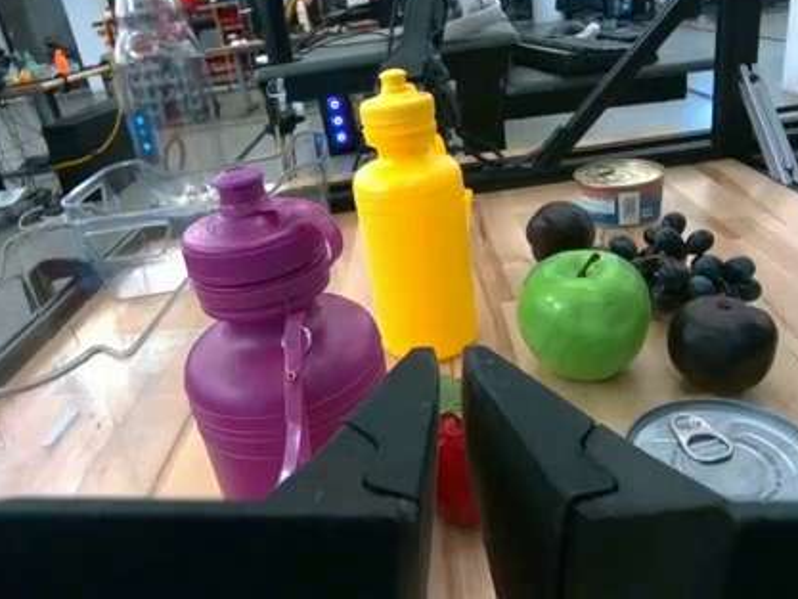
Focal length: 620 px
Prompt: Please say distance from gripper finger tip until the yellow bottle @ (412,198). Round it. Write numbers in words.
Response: twenty-eight centimetres

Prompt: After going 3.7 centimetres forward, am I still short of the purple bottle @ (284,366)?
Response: yes

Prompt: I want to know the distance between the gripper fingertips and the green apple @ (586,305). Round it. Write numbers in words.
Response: twenty-seven centimetres

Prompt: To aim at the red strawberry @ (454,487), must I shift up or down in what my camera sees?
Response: down

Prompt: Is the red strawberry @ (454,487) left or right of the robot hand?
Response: right

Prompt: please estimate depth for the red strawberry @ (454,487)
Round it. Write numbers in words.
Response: twenty-eight centimetres

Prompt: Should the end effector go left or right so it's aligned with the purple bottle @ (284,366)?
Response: left

